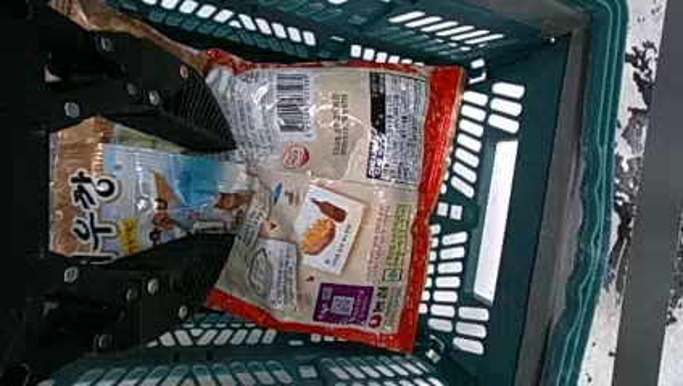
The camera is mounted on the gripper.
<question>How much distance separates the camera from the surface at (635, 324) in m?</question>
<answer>1.59 m</answer>
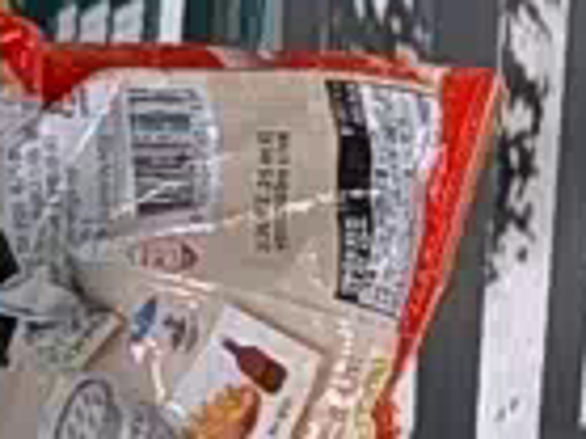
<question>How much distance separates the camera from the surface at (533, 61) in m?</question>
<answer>2.58 m</answer>
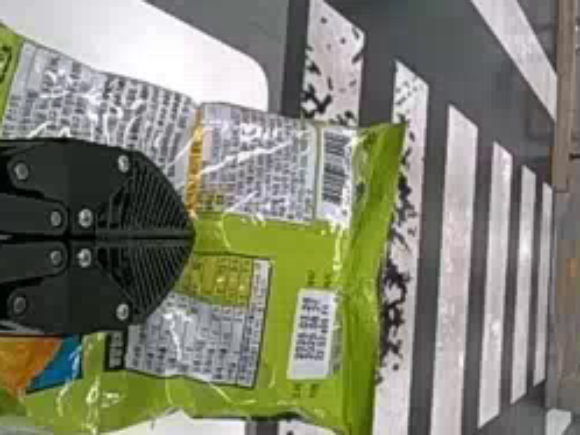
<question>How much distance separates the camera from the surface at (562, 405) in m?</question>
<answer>5.56 m</answer>
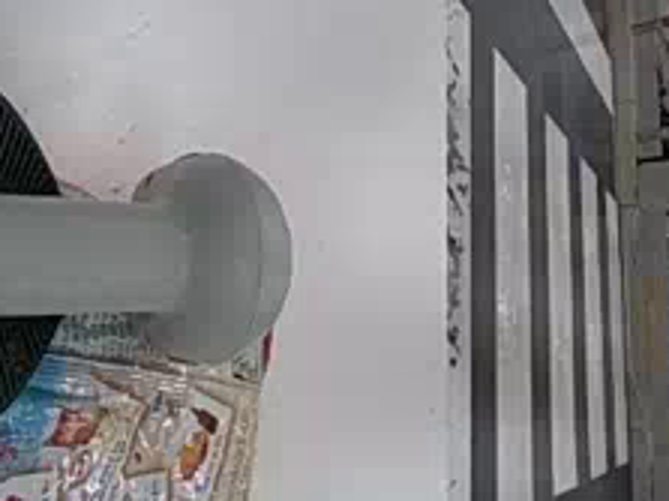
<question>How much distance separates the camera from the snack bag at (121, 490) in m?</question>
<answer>0.22 m</answer>
